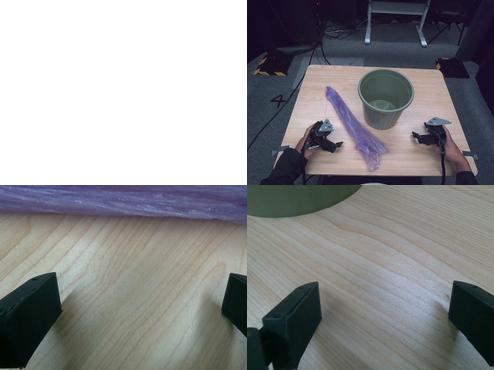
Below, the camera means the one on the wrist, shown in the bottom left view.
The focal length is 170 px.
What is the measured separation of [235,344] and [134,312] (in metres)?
0.056

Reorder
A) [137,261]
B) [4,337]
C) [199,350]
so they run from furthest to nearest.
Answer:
[137,261], [199,350], [4,337]

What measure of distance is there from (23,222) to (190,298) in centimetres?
12.8

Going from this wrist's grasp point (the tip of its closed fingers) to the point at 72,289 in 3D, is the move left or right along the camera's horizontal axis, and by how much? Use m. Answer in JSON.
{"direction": "left", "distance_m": 0.043}

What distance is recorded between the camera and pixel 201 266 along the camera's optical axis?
4.22 inches

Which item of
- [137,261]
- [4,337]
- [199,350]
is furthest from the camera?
[137,261]

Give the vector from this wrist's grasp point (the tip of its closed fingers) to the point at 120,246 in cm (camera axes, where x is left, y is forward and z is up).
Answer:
(1.4, 0.1, 2.8)

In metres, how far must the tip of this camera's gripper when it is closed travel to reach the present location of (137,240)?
0.033

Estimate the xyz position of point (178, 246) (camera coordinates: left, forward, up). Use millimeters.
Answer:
(-38, 114, 21)

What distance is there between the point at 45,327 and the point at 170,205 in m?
0.117

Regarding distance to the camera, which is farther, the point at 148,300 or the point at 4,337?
the point at 148,300

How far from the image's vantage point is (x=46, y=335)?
0.092 metres

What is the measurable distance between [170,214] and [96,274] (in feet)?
0.237

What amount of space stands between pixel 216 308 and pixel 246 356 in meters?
0.027

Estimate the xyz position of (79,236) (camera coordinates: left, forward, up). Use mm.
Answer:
(31, 119, 29)

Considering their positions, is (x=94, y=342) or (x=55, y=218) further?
(x=55, y=218)

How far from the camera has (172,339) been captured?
89 mm

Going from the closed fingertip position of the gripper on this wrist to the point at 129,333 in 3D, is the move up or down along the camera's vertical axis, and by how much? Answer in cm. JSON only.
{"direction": "down", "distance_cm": 2.3}

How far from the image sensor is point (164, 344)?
8.8cm

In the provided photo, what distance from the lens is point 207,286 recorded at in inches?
3.98

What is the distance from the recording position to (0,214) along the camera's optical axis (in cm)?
12.9

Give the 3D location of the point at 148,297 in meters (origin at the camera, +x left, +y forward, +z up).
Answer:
(-0.015, 0.099, -0.012)

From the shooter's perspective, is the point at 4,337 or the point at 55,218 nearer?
the point at 4,337

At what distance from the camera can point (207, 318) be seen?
93 mm

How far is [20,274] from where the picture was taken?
0.353ft

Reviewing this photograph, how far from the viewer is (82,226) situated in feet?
0.402
